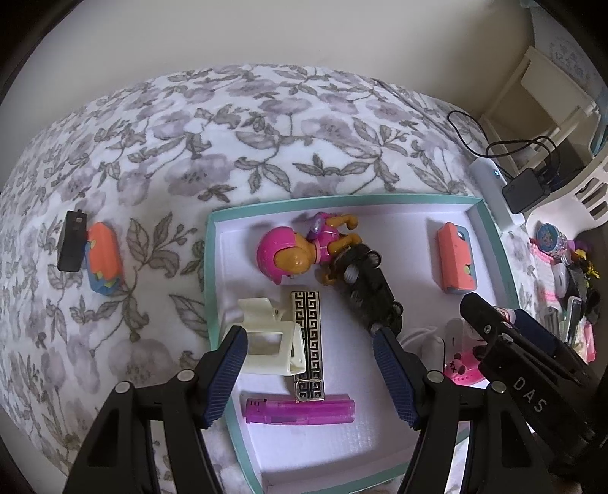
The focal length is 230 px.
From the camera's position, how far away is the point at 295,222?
7.83 inches

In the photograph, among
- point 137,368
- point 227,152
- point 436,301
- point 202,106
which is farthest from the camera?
point 202,106

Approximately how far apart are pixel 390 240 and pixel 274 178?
0.125 m

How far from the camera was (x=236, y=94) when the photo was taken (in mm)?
258

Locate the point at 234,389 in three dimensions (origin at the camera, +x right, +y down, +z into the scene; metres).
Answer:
(-0.054, 0.091, 0.149)

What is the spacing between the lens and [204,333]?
0.540 ft

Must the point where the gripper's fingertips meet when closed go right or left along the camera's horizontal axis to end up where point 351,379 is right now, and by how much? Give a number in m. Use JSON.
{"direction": "right", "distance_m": 0.034}

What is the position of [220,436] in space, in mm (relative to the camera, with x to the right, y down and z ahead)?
(-69, 133, 139)

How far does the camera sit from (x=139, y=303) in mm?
163

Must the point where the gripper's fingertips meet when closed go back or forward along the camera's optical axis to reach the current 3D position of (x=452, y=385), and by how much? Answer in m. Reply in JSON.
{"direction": "back", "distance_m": 0.068}

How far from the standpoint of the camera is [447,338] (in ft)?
0.588

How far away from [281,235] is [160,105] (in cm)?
32.8

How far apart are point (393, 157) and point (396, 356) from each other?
0.238 meters

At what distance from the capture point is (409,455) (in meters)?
0.144

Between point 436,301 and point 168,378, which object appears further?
point 436,301

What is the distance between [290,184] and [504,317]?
0.678 ft

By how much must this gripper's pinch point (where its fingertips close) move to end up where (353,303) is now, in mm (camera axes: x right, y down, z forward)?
(35, -7, 41)

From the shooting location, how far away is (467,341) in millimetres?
153

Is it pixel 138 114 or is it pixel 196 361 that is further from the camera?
pixel 138 114

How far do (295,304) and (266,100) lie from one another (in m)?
0.276

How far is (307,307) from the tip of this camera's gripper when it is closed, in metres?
0.033

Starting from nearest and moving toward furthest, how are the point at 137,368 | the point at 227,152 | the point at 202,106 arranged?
the point at 137,368 < the point at 227,152 < the point at 202,106

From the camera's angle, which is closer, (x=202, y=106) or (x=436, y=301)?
(x=436, y=301)

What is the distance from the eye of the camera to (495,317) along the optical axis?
103 mm

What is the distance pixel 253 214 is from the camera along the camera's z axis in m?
0.178

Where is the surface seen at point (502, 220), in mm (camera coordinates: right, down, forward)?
(271, -64, 236)

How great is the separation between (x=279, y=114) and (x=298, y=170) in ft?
0.330
